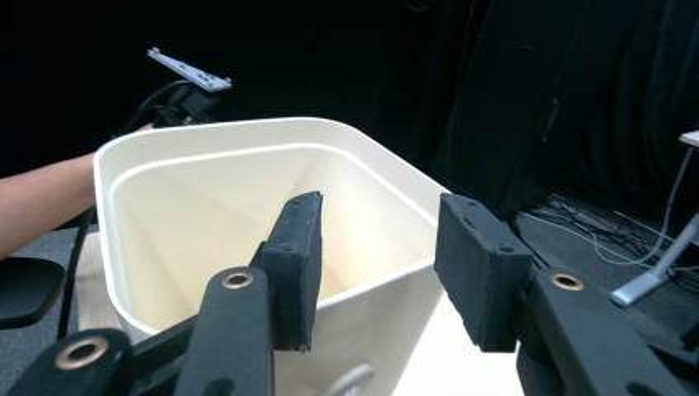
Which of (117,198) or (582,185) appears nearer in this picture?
(117,198)

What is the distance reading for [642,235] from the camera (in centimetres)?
195.0

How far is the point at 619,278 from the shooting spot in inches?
66.65

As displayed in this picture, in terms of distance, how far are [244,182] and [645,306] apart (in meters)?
1.951

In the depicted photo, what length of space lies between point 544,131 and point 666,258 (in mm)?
814

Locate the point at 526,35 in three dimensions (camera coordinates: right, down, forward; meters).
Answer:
(0.739, -0.672, 1.477)

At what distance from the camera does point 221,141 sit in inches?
9.70

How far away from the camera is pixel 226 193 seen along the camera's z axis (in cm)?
26.2

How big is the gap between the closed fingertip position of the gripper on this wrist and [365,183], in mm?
155

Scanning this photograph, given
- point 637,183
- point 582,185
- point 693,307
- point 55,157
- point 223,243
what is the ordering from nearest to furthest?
point 223,243
point 55,157
point 693,307
point 637,183
point 582,185

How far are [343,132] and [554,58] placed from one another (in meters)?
1.550

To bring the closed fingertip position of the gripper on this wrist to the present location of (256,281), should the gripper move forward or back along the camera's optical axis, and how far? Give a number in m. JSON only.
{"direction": "back", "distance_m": 0.045}

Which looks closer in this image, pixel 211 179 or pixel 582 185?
pixel 211 179

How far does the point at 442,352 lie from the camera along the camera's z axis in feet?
1.491

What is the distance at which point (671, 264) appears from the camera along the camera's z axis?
165.0cm

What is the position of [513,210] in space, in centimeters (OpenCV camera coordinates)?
(90.6, 7.1, 196.4)

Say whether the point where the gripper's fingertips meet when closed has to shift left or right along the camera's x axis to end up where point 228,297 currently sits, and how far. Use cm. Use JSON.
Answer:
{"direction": "left", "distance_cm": 3.0}

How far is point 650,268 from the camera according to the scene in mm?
1785

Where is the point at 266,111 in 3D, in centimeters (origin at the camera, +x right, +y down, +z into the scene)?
(-34.1, -35.5, 147.9)

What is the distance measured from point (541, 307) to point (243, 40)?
140.3 cm

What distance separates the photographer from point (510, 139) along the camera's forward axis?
1.689m

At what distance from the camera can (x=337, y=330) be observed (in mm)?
143

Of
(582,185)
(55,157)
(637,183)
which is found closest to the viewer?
(55,157)

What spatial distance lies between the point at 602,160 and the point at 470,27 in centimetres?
114.8

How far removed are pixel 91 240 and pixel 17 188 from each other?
20.1 centimetres

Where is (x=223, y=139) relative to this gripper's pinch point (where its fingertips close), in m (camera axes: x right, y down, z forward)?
(-0.095, -0.046, 0.134)

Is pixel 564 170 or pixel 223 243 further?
pixel 564 170
